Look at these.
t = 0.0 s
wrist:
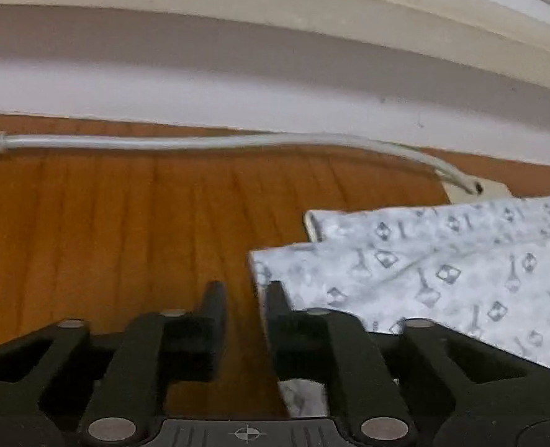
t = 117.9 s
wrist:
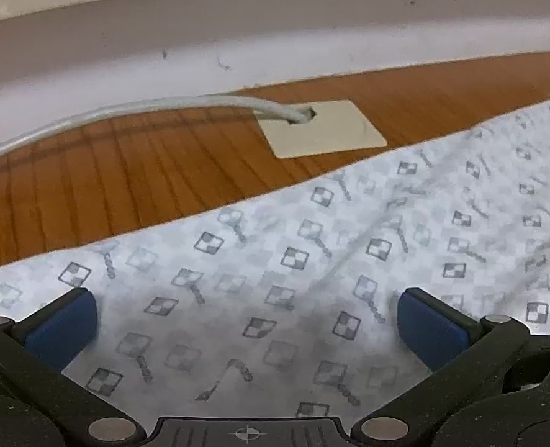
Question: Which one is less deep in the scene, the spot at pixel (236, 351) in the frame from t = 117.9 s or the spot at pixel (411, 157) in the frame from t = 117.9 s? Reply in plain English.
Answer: Between the spot at pixel (236, 351) in the frame from t = 117.9 s and the spot at pixel (411, 157) in the frame from t = 117.9 s, the one closer to the camera is the spot at pixel (236, 351) in the frame from t = 117.9 s.

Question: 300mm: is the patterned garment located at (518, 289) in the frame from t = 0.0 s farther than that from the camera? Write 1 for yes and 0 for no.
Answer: 0

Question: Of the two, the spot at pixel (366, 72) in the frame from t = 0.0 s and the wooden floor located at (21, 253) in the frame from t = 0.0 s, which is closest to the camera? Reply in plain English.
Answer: From the camera's viewpoint, the closer of the spot at pixel (366, 72) in the frame from t = 0.0 s and the wooden floor located at (21, 253) in the frame from t = 0.0 s is the wooden floor located at (21, 253) in the frame from t = 0.0 s.

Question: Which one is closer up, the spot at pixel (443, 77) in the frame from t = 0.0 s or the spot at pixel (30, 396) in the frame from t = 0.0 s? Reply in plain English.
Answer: When the spot at pixel (443, 77) in the frame from t = 0.0 s and the spot at pixel (30, 396) in the frame from t = 0.0 s are compared by distance to the camera, the closer is the spot at pixel (30, 396) in the frame from t = 0.0 s.

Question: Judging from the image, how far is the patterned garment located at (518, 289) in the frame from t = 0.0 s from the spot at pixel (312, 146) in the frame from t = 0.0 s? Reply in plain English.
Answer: The real-world distance between the patterned garment located at (518, 289) in the frame from t = 0.0 s and the spot at pixel (312, 146) in the frame from t = 0.0 s is approximately 158mm.

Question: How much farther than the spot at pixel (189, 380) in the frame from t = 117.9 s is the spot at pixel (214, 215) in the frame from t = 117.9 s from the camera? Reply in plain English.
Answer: Measured from the camera, the spot at pixel (214, 215) in the frame from t = 117.9 s sits behind the spot at pixel (189, 380) in the frame from t = 117.9 s by 57mm.

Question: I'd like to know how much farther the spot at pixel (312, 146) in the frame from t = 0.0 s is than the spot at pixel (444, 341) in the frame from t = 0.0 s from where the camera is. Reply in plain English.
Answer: The distance from the camera to the spot at pixel (312, 146) in the frame from t = 0.0 s exceeds that to the spot at pixel (444, 341) in the frame from t = 0.0 s by 209mm.

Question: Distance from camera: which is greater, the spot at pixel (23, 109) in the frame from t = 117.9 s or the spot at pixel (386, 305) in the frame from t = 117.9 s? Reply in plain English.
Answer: Of the spot at pixel (23, 109) in the frame from t = 117.9 s and the spot at pixel (386, 305) in the frame from t = 117.9 s, the one sitting further away is the spot at pixel (23, 109) in the frame from t = 117.9 s.

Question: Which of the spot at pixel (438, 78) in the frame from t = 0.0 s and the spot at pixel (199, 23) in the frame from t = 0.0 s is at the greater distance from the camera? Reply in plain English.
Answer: Checking the spot at pixel (438, 78) in the frame from t = 0.0 s against the spot at pixel (199, 23) in the frame from t = 0.0 s, the farther from the camera turns out to be the spot at pixel (438, 78) in the frame from t = 0.0 s.

